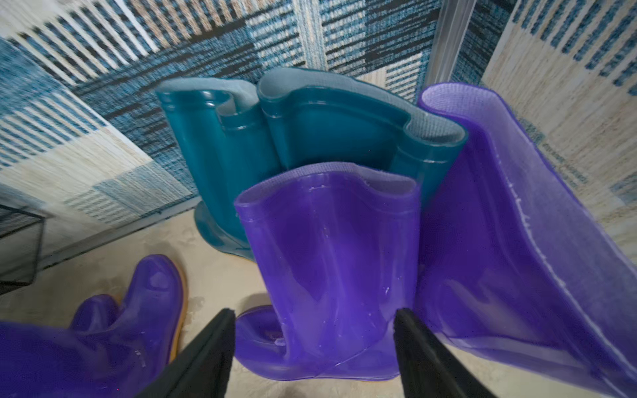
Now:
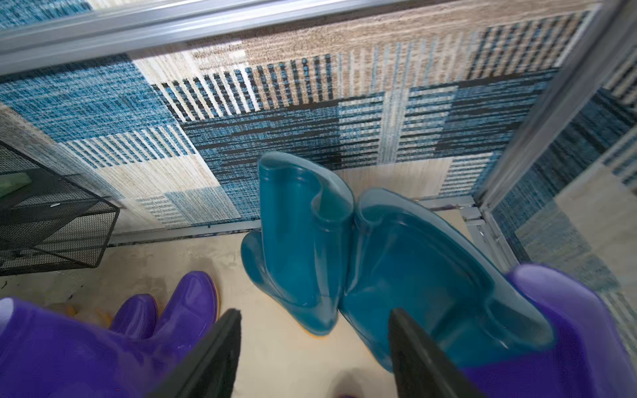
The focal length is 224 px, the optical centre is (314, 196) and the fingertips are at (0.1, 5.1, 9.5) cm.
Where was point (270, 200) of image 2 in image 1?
[185, 131]
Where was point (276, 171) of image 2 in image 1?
[178, 95]
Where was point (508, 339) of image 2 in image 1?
[430, 151]
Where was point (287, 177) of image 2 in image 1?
[196, 104]
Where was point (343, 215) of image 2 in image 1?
[250, 105]
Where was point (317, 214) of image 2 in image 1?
[223, 114]
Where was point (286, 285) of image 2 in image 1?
[239, 229]
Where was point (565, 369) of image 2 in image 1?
[476, 171]
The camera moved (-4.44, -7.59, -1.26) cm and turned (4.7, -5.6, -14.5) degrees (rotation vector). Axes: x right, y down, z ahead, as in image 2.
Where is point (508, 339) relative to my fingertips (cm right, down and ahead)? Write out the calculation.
Match in image 1: (430, 151)
Lens distortion: small, but non-square pixels can throw off triangulation
Depth by eye ≈ 14.5 cm
Right of the camera ≈ 12.5 cm
Down from the camera ≈ 8.6 cm
From the fingertips = (right, down, depth) − fingertips = (12.5, 8.6, 14.5) − (0.1, 5.1, 9.5) = (12.4, 3.5, 5.0) cm
Between the fingers? no
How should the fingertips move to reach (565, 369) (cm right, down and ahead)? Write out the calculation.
Match in image 1: (476, 171)
Lens distortion: small, but non-square pixels can throw off triangulation
Depth by eye ≈ 13.2 cm
Right of the camera ≈ 14.8 cm
Down from the camera ≈ 9.5 cm
From the fingertips = (right, down, depth) − fingertips = (14.8, 9.5, 13.2) − (0.1, 5.1, 9.5) = (14.7, 4.4, 3.7) cm
Between the fingers? no
